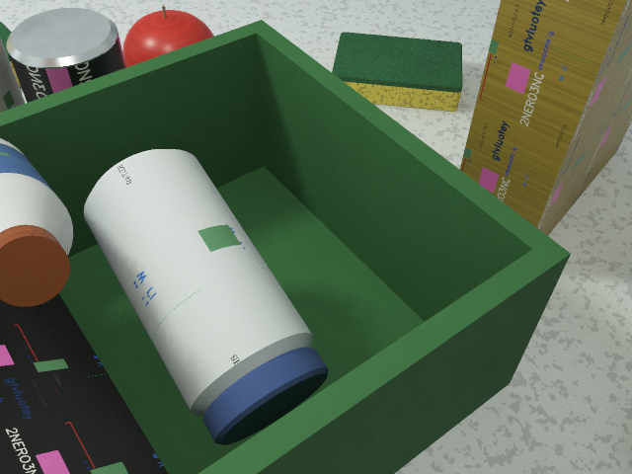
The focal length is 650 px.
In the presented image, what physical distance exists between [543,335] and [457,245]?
11.1cm

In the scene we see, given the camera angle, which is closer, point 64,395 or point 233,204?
point 64,395

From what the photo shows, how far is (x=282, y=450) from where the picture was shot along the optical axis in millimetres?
237

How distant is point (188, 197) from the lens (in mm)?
322

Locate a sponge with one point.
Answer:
(401,70)

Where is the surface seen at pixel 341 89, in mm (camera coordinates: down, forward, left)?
(-88, 389, -15)

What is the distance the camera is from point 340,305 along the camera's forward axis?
1.397ft

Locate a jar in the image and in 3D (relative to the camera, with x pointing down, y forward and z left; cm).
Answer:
[203, 293], at (2.6, 29.7, 5.1)

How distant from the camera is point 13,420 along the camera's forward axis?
27.6cm

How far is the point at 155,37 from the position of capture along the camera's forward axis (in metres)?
0.52

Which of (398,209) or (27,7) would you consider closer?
(398,209)

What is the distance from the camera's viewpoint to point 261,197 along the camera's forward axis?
49.3 centimetres

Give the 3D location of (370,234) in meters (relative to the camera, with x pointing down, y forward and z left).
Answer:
(-0.002, 0.425, -0.036)

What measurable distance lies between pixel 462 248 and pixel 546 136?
8.8 cm

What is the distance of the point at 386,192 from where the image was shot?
15.23 inches

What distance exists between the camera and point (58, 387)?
0.30m

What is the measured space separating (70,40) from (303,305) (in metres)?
0.24

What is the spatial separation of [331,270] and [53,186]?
187 mm

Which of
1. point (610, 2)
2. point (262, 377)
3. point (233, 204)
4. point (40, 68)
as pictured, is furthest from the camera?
point (233, 204)
